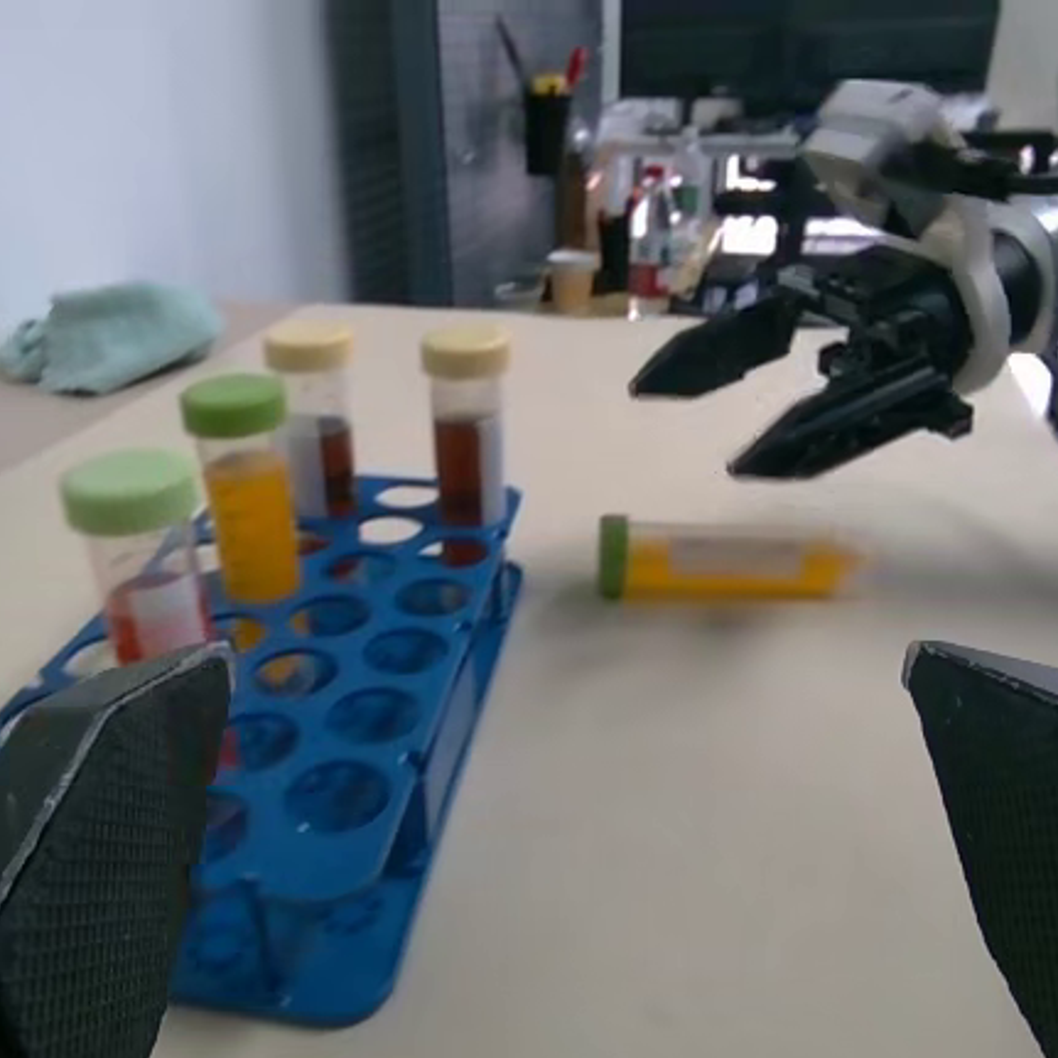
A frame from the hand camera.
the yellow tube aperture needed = 29 millimetres
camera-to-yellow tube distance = 404 millimetres
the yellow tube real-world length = 109 millimetres
